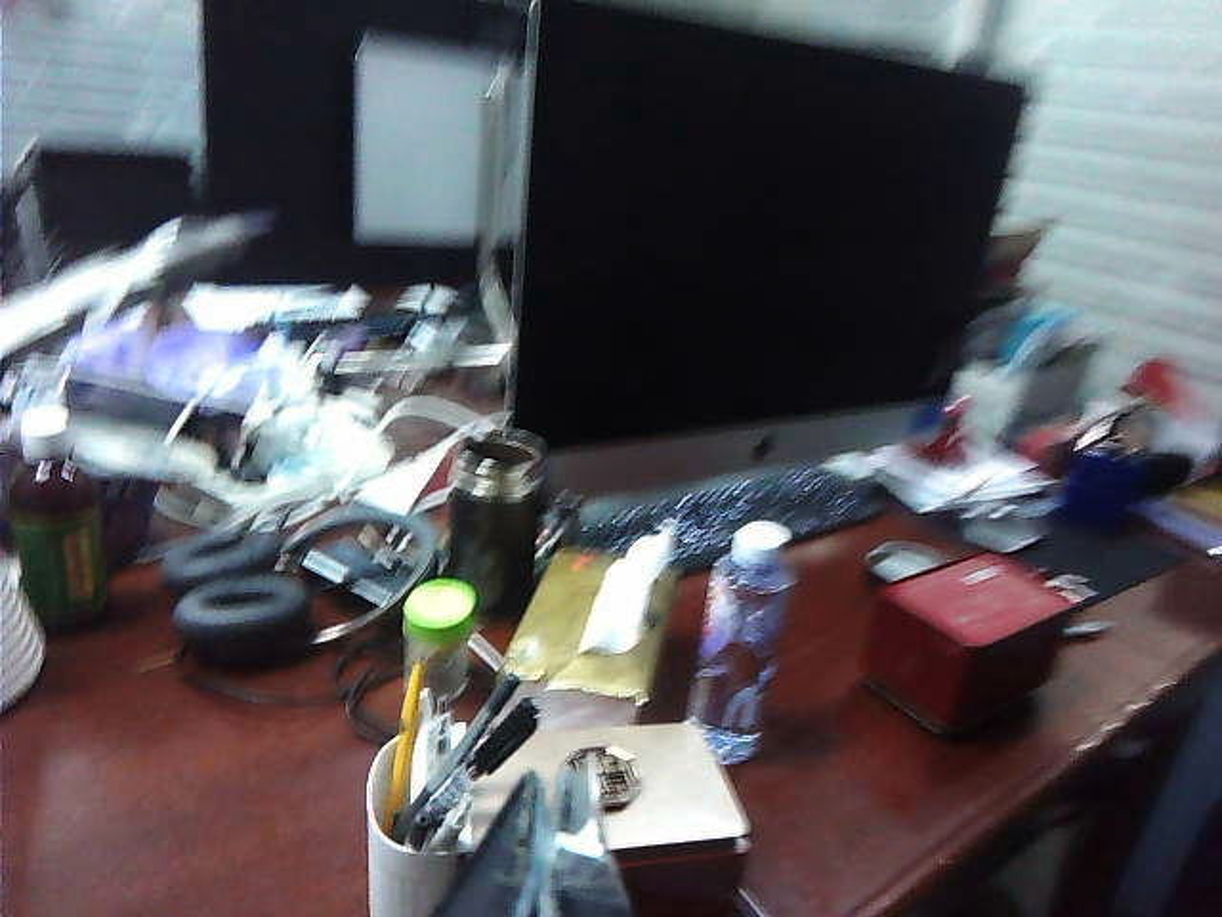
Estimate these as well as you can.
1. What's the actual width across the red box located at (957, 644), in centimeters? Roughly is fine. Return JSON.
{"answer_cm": 16}
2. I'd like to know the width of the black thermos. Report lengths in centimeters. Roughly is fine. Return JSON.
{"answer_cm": 8}
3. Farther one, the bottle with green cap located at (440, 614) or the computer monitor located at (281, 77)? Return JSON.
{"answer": "computer monitor"}
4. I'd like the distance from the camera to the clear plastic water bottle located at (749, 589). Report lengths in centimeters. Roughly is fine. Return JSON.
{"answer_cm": 61}
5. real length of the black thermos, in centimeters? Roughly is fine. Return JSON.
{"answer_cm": 17}
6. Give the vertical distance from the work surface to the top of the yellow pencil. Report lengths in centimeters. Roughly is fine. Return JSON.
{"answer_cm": 14}
